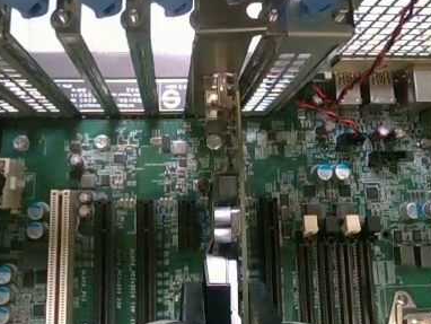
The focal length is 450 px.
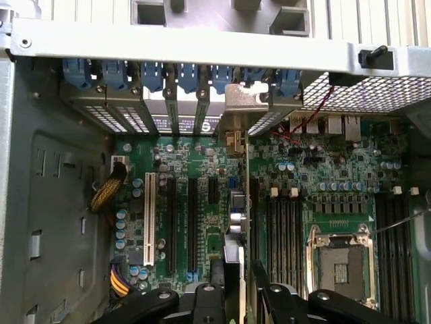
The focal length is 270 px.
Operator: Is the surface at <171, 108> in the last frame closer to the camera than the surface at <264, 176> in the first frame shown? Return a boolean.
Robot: true
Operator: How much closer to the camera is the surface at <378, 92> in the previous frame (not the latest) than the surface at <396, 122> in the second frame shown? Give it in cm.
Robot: 4.3
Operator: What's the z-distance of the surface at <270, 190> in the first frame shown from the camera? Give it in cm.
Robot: 23.6
